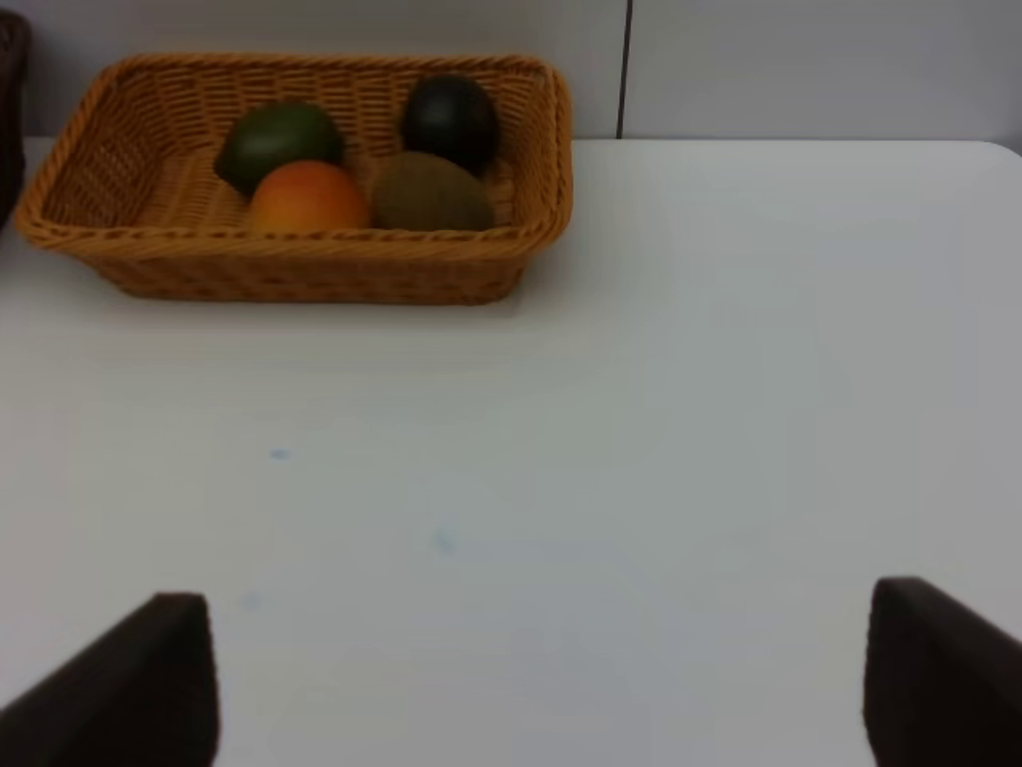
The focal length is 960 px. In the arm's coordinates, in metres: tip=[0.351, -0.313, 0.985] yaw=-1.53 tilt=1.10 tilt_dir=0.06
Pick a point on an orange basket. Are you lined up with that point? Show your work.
Orange basket: at (305, 264)
Going straight down, the gripper lands: below the picture
Offset right in the picture ≈ -0.107 m
Offset up in the picture ≈ 0.294 m
Picture right, in the arm's axes = (cos(yaw), sin(yaw)) = (cos(-1.53), sin(-1.53)) = (0.041, -0.999)
Picture up, in the arm's axes = (-sin(yaw), cos(yaw)) = (0.999, 0.041)
Move = offset right × picture right + offset up × picture up = -0.107 × (0.041, -0.999) + 0.294 × (0.999, 0.041) = (0.289, 0.119) m
Goal = tip + move = (0.351, -0.313) + (0.289, 0.119) = (0.640, -0.194) m
Distance to move = √(0.289² + 0.119²) = 0.313 m
Lined up (within 0.02 m)? 0.313 ≥ 0.02, so no
